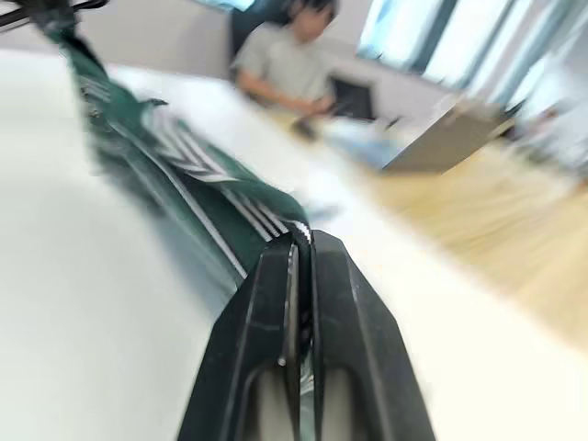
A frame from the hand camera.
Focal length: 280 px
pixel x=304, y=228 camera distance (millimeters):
94
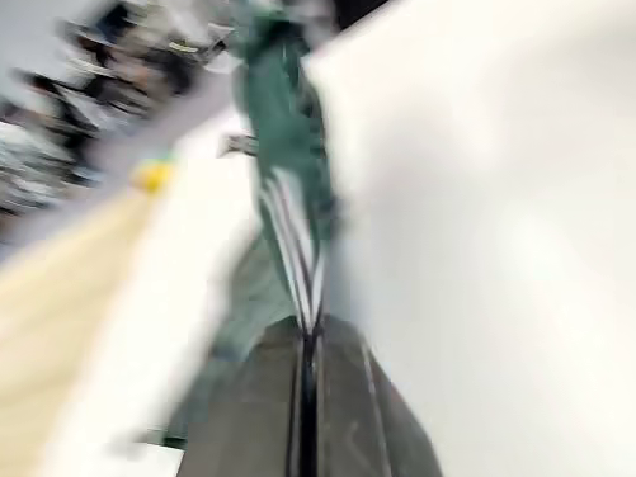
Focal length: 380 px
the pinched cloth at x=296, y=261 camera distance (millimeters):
98
